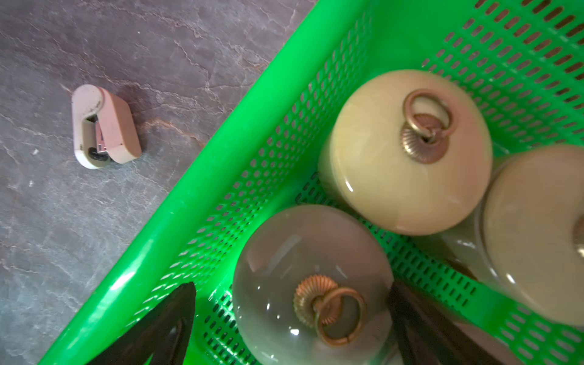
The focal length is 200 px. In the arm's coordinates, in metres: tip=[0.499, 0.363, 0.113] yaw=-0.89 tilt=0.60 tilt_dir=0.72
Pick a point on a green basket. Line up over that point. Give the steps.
Green basket: pixel (505, 47)
Going straight down, the gripper lands at: (289, 296)
Offset right in the picture ≈ 0.144 m
Offset up in the picture ≈ 0.138 m
Picture right, in the arm's axes = (cos(yaw), sin(yaw)) = (cos(-0.89), sin(-0.89)) = (0.629, -0.777)
Picture up, in the arm's axes = (-sin(yaw), cos(yaw)) = (0.777, 0.629)
Move = offset right × picture right + offset up × picture up = 0.144 × (0.629, -0.777) + 0.138 × (0.777, 0.629) = (0.198, -0.025) m
Goal = tip + move = (0.499, 0.363) + (0.198, -0.025) = (0.697, 0.338) m
Length of the move = √(0.198² + (-0.025)²) = 0.200 m
Lined up to begin with (within 0.02 m)? 0.200 ≥ 0.02, so no
